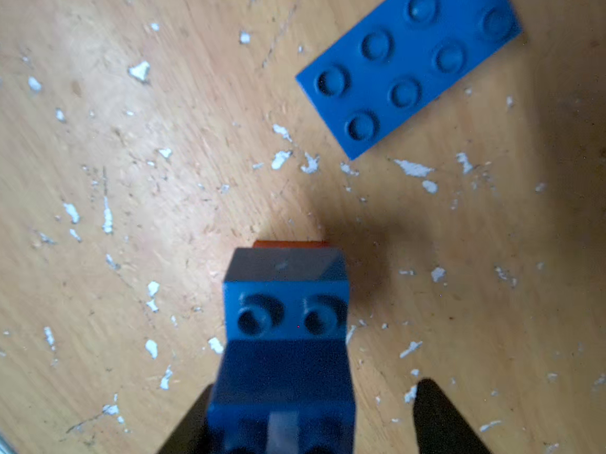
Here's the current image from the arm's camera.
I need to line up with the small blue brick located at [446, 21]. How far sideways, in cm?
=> Estimate: 3.9 centimeters to the right.
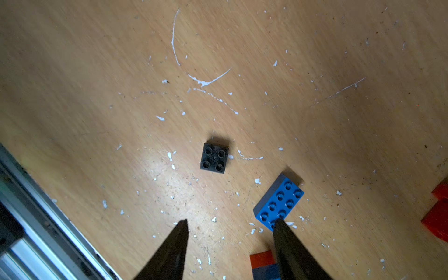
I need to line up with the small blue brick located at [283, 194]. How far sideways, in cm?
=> Estimate: 7.1 centimeters to the right.
